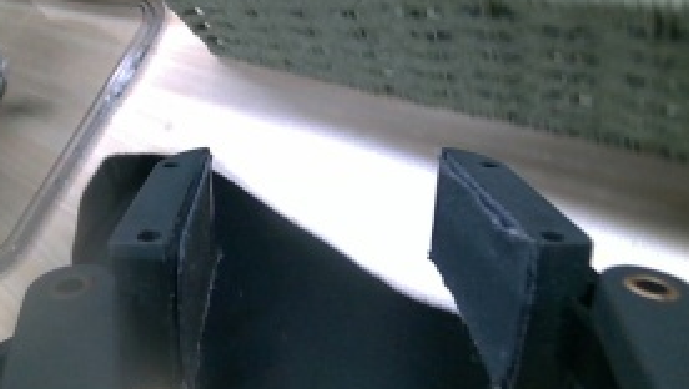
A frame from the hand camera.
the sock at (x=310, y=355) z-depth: 20 cm
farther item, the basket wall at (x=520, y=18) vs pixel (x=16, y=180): pixel (x=16, y=180)
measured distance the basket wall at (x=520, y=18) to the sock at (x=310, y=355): 13 cm
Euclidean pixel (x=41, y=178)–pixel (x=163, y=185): 27 cm
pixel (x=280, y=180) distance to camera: 24 cm
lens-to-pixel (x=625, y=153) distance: 19 cm
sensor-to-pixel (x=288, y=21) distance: 22 cm
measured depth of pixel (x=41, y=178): 31 cm
